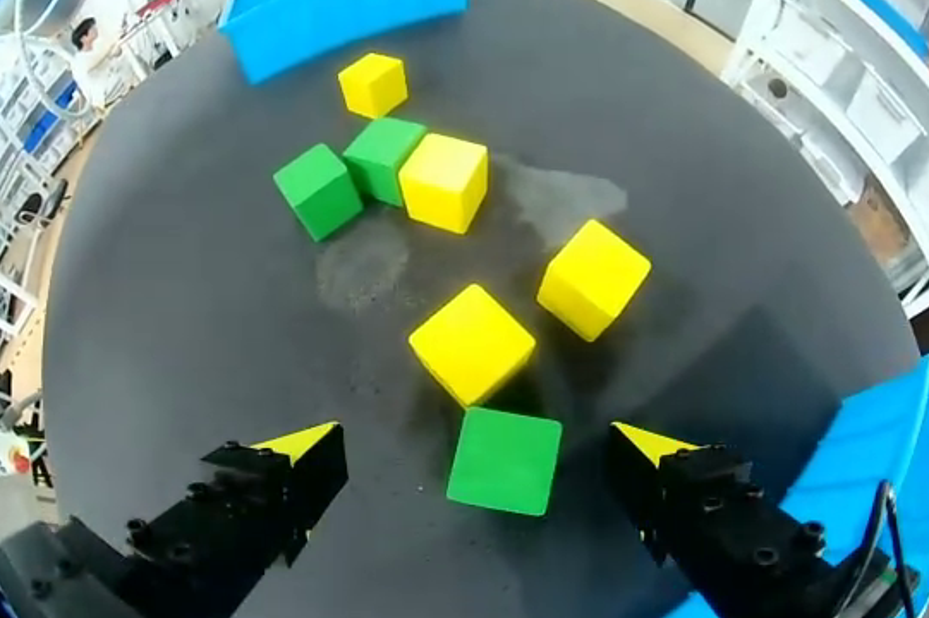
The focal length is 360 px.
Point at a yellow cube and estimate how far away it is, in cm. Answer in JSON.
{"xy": [471, 344], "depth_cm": 11.2}
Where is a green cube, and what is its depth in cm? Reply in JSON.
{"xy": [503, 460], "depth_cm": 9.6}
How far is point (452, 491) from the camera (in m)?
0.093
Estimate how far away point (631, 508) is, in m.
0.089
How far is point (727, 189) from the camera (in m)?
0.179
